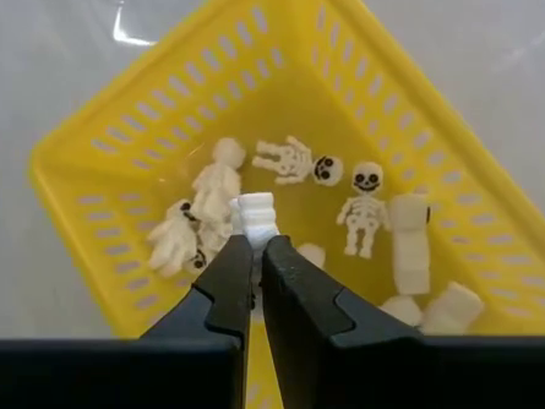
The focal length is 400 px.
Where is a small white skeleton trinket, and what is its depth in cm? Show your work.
Location: (363, 213)
Edges: (363, 162), (363, 257)
Span in pixels = 257 - 162 = 95 px
Actual span ≈ 3.5 cm
Distance from the camera = focal length * actual span / span in pixels = 400 * 3.5 / 95 = 14.7 cm
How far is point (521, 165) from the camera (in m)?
0.146
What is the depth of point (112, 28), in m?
0.193
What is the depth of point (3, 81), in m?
0.208
